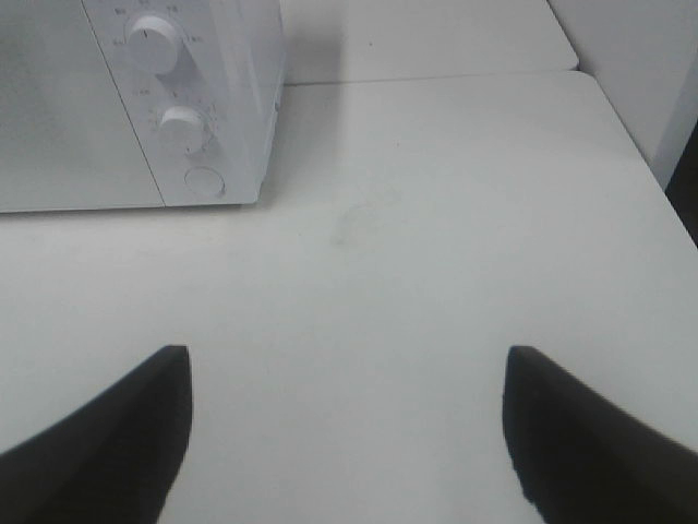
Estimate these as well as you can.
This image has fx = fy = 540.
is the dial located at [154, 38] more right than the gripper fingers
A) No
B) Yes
A)
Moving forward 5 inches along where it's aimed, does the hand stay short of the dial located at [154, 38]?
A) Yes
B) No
A)
